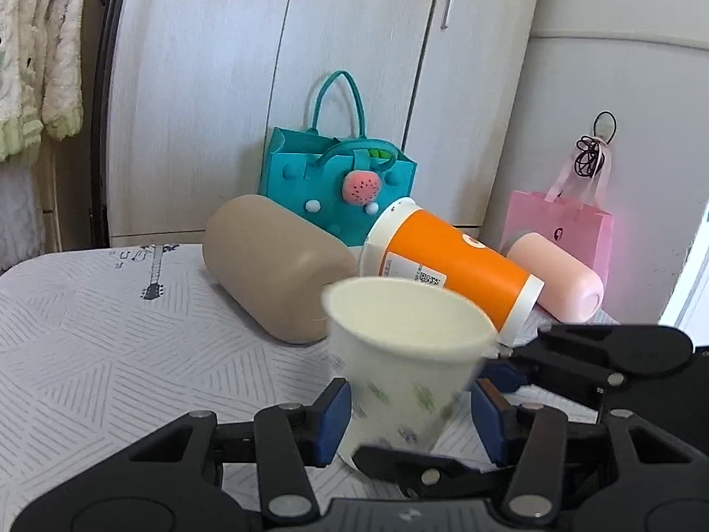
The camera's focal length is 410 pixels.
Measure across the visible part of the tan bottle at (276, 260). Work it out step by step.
True size ~ 7.2 cm
Opposite edges: (247, 311), (301, 218)
Size in the image = sqrt((301 - 247)**2 + (311 - 218)**2) = 108 px
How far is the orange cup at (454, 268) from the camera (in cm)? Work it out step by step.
True size ~ 13.7 cm
Opposite edges: (371, 229), (533, 307)
Size in the image = sqrt((533 - 371)**2 + (307 - 229)**2) = 180 px
Distance = focal length * true size / size in the image = 410 * 13.7 / 180 = 31.2 cm
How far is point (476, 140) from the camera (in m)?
1.105
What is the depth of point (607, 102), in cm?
84.8
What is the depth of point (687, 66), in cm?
62.7
